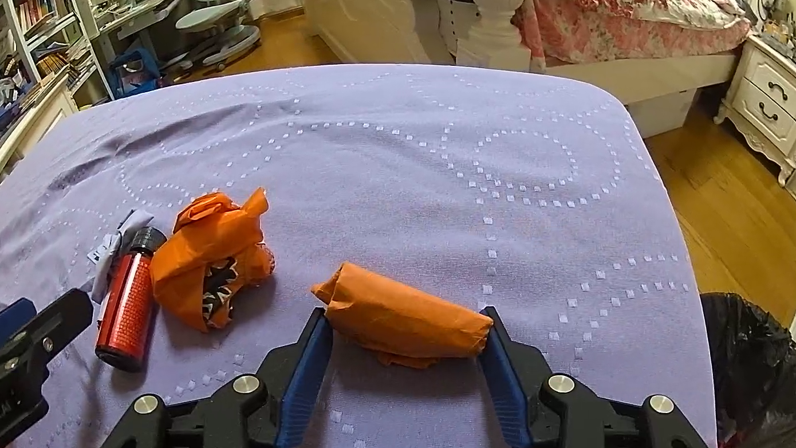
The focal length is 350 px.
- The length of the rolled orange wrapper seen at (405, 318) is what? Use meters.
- 0.055 meters
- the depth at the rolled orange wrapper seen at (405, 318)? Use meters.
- 0.098 meters
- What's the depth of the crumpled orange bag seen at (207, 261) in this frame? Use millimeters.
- 116 millimeters
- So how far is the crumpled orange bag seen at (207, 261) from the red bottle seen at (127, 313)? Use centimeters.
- 5.2 centimeters
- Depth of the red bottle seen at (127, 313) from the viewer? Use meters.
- 0.113 meters
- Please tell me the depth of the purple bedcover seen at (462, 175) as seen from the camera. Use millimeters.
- 172 millimeters
